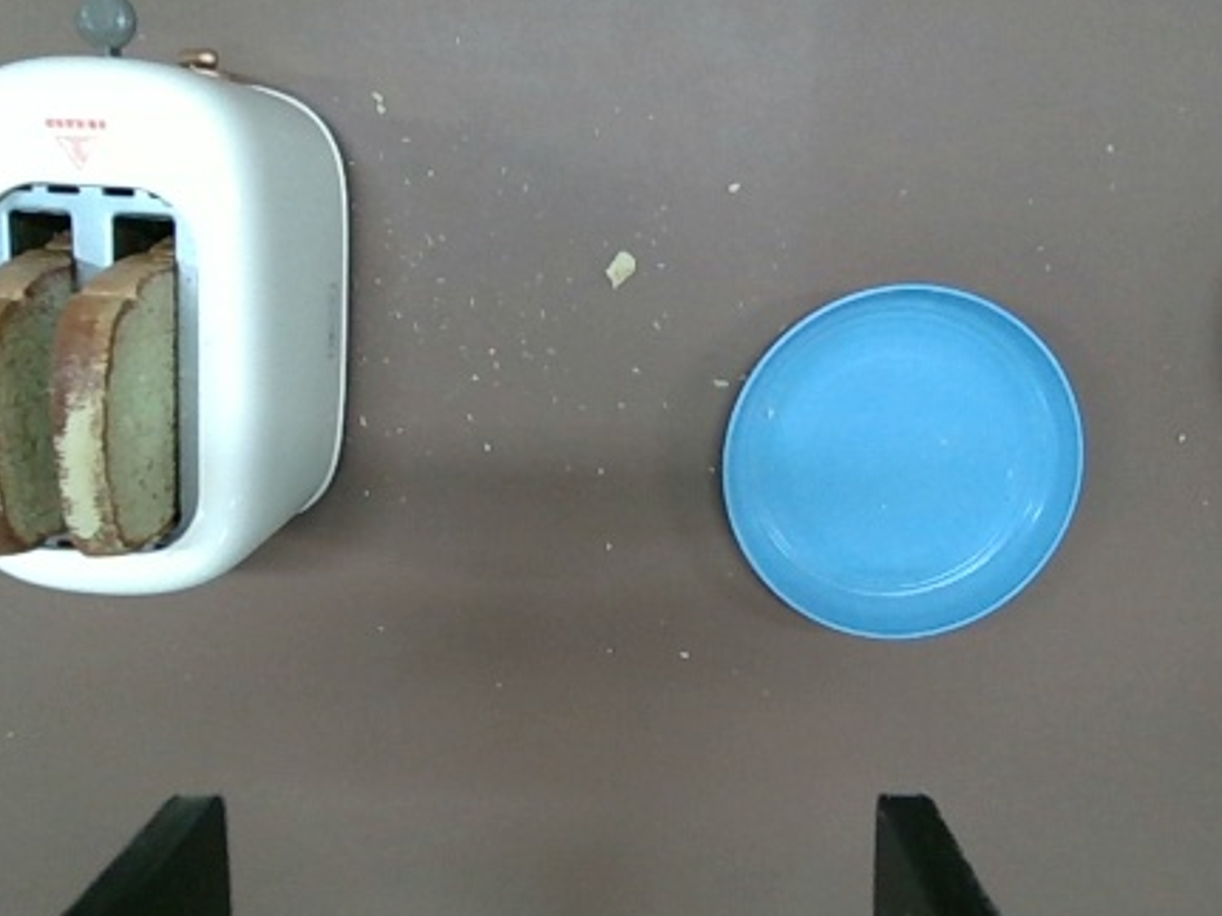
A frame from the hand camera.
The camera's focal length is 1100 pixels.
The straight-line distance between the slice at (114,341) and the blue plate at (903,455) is 41 centimetres.
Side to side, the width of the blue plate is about 20 centimetres.
